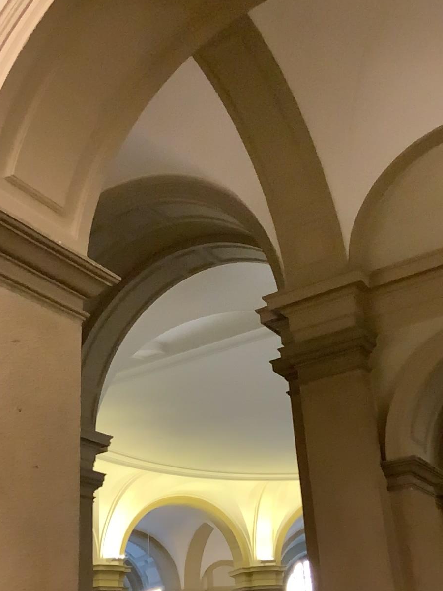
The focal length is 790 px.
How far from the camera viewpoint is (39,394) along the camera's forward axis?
259cm

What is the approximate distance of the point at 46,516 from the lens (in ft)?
7.99

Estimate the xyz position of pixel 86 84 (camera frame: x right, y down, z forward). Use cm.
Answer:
(-49, -76, 294)

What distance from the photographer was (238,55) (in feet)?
9.98

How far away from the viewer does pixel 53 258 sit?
282 cm

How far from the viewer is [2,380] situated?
2.49 m

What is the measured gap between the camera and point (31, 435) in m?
2.51

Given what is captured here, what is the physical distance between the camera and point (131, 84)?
307cm

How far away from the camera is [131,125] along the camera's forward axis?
316cm

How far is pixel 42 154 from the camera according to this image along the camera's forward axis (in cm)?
287
